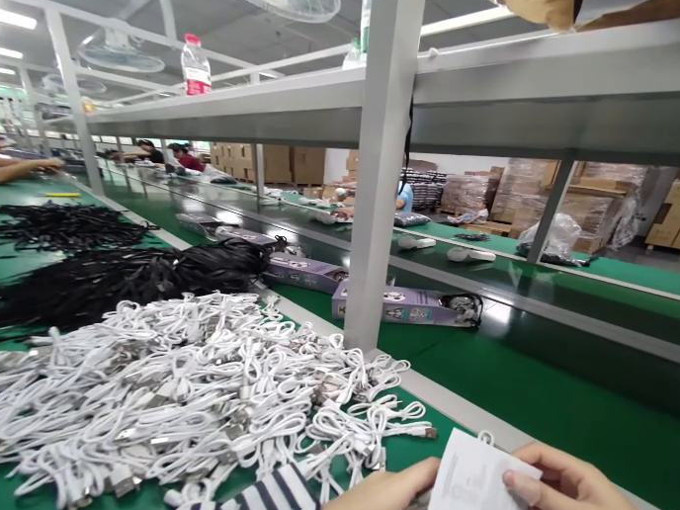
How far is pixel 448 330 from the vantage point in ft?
1.850

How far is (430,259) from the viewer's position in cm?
99.7

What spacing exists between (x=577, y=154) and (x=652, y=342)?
2.278 ft

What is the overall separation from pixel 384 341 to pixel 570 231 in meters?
0.748

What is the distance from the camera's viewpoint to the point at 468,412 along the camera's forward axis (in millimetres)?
350

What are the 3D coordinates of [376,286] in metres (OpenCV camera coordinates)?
(0.050, 0.057, 0.422)

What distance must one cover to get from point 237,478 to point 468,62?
1.835 ft

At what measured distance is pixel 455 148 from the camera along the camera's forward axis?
3.473 feet

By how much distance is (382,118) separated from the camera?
326 mm

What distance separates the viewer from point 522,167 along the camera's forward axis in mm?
4560

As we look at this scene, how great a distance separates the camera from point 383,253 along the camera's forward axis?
40.4 centimetres

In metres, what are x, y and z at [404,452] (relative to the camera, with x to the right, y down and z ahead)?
(0.067, 0.274, 0.318)

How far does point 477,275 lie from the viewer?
3.373 ft

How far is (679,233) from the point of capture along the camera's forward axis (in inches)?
143.28

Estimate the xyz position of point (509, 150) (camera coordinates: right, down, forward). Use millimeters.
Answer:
(586, -488, 985)
